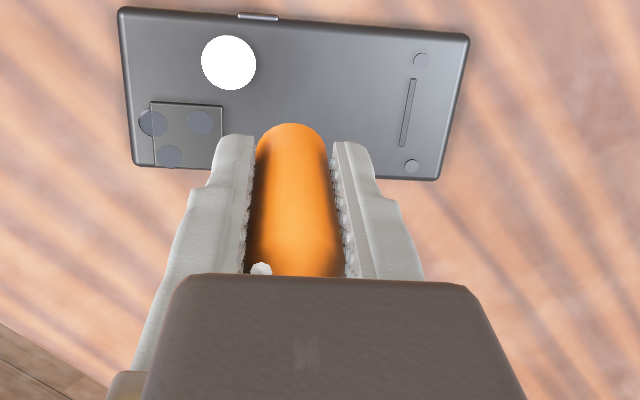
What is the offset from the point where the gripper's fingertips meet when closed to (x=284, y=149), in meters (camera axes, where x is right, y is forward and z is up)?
(-0.002, -0.010, 0.003)

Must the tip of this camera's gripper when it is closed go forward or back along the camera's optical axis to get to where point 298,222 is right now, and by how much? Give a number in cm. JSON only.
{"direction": "back", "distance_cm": 4.7}

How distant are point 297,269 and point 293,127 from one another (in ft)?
0.240

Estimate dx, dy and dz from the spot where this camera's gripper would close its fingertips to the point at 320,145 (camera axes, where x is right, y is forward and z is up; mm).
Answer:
(9, 4, 6)

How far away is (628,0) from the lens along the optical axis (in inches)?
8.93

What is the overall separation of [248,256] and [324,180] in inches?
1.57

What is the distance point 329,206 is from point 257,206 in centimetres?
1.9

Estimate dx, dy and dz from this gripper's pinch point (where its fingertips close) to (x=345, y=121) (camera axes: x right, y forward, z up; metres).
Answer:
(0.021, 0.070, 0.024)

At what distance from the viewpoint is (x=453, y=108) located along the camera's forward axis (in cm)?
23.9

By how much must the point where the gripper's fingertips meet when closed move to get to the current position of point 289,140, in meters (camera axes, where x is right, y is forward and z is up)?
(-0.001, -0.004, 0.006)

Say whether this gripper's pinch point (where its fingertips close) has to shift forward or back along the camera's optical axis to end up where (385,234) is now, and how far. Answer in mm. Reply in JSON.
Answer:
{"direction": "back", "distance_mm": 51}

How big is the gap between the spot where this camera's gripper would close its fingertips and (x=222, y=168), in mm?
34

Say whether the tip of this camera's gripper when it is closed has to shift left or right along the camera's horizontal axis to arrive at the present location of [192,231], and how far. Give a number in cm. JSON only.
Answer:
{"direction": "left", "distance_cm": 1.9}

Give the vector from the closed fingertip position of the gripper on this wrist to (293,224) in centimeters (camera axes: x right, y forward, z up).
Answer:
(0.3, -4.8, -1.9)

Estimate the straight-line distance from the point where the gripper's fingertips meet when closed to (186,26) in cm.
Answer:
8.9

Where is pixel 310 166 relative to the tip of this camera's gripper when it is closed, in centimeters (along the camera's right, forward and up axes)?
(0.6, -1.8, -0.3)

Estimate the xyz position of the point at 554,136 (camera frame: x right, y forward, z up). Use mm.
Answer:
(121, 259, 33)

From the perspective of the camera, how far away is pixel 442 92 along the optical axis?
0.767ft

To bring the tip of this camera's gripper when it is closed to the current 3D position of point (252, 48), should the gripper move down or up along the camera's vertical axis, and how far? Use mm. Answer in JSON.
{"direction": "up", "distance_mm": 53}

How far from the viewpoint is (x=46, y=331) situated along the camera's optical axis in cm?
30.4
